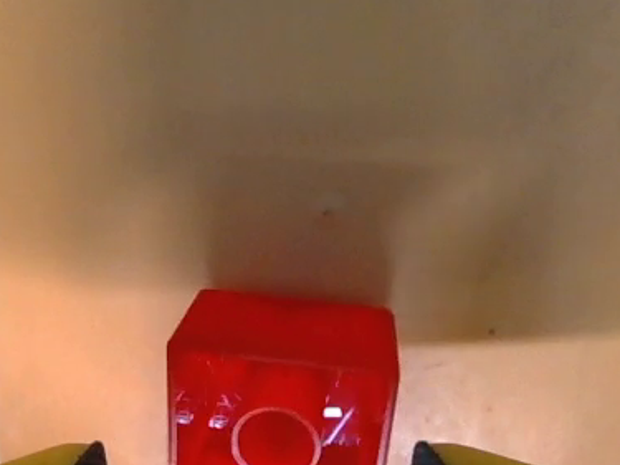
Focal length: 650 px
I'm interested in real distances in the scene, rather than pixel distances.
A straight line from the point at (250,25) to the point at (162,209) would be 0.03 m long.
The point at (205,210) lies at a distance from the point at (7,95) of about 0.04 m.
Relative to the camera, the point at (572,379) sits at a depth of 0.11 m.
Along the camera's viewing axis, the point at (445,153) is 0.10 m out.
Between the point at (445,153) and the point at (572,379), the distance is 0.04 m.
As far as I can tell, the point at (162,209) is 0.11 m from the camera.
